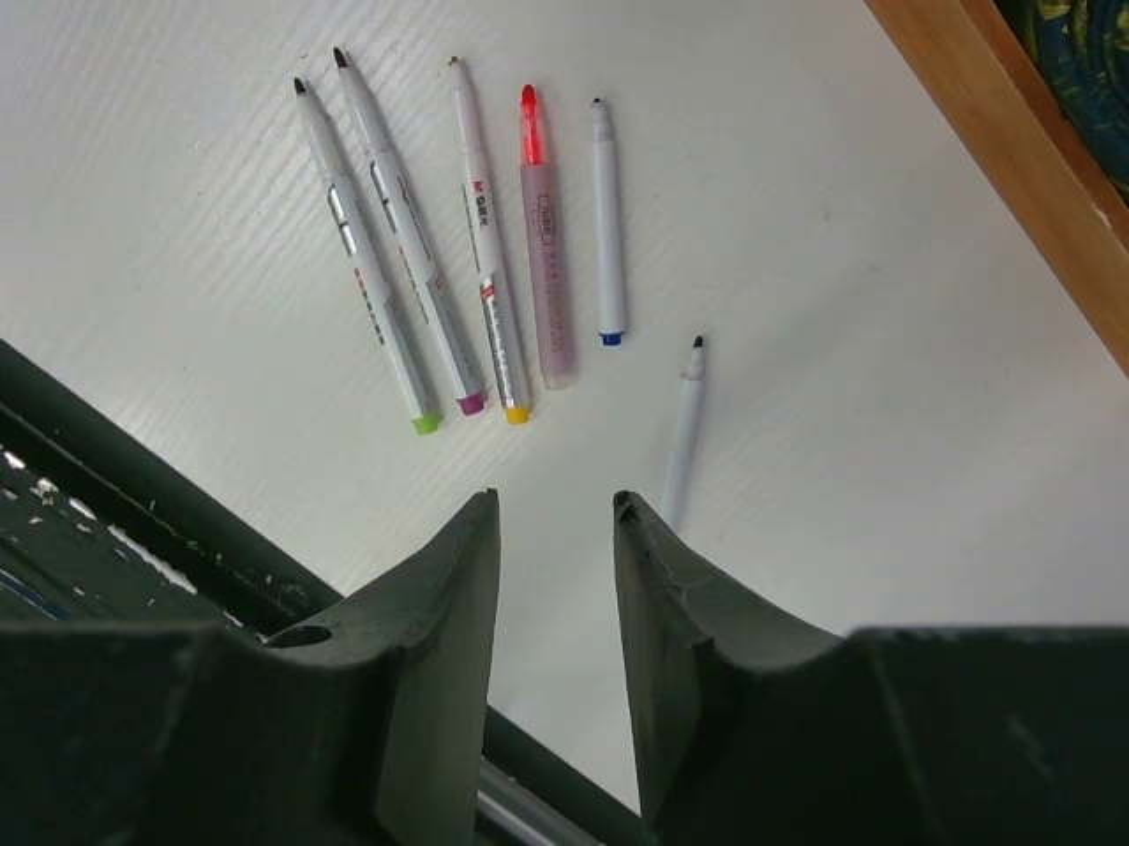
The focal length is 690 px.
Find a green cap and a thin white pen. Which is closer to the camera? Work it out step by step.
Green cap: pixel (426, 423), depth ≈ 26.9 cm
Thin white pen: pixel (327, 157), depth ≈ 24.0 cm
Compare the depths: 24.0 < 26.9
Answer: thin white pen
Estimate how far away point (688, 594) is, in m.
0.089
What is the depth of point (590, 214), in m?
0.245
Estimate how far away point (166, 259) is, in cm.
26.4
